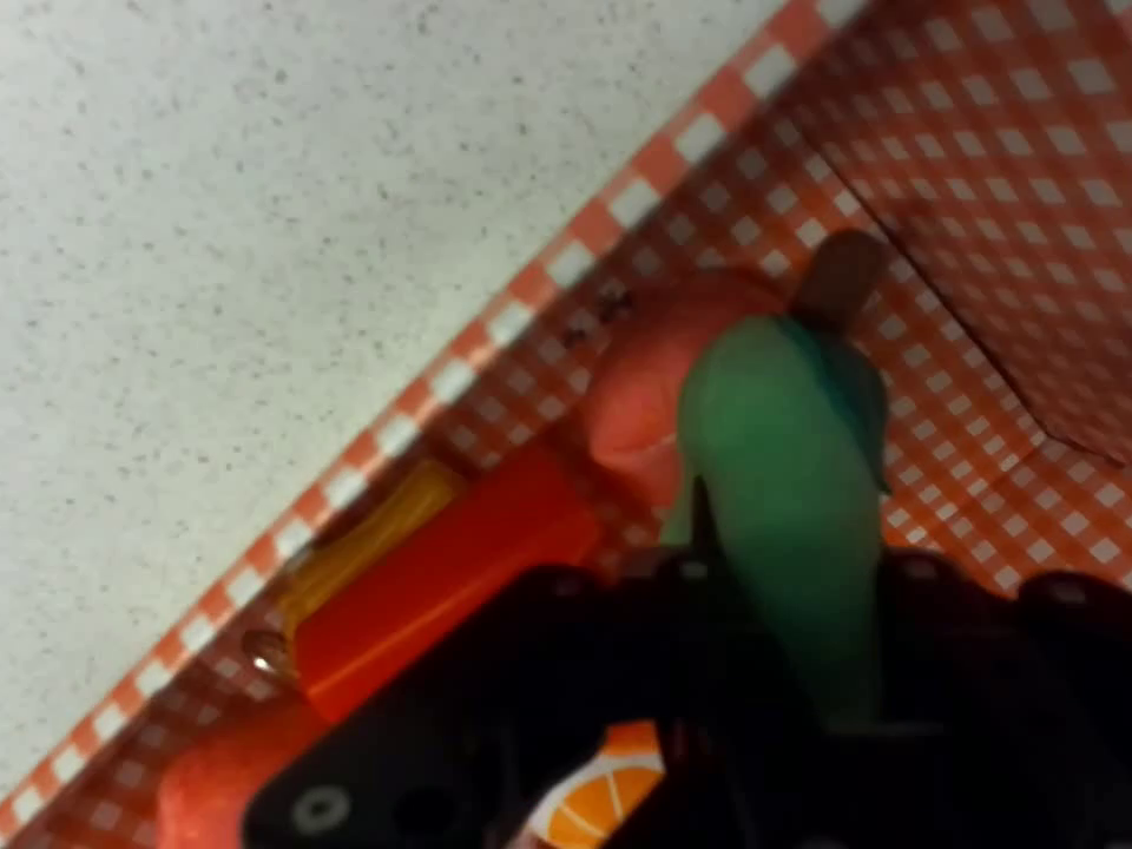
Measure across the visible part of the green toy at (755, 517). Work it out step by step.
Actual size: about 3.7 cm
Edges: (672, 514), (879, 522)
Size in the image = sqrt((879 - 672)^2 + (522 - 514)^2) = 207 px
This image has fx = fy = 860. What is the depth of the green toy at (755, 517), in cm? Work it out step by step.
Distance from the camera = focal length * actual size / size in the image = 860 * 3.7 / 207 = 15.4 cm
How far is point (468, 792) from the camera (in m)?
0.093
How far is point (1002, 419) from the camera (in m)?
0.238
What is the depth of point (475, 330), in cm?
11.6
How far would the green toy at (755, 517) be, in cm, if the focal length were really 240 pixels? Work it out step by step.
Distance from the camera = focal length * actual size / size in the image = 240 * 3.7 / 207 = 4.3 cm
